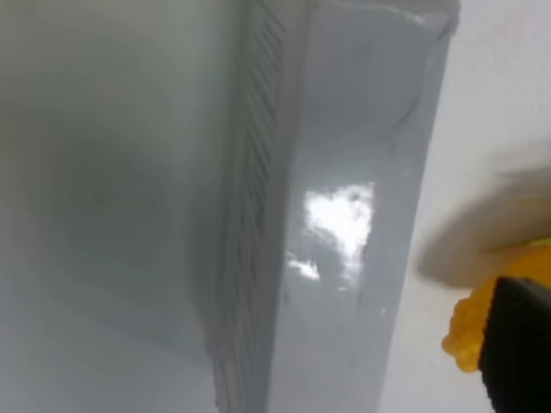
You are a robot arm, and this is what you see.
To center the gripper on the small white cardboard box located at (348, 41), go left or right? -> right
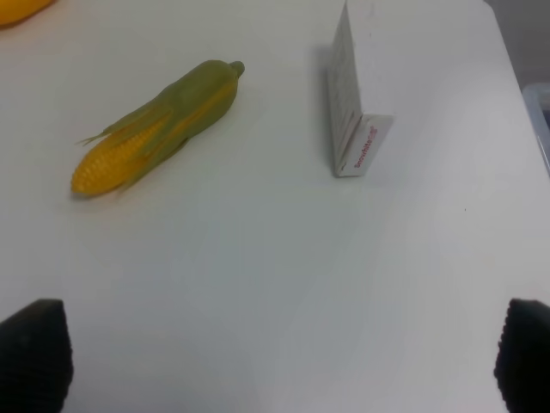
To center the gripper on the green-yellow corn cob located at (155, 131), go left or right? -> left
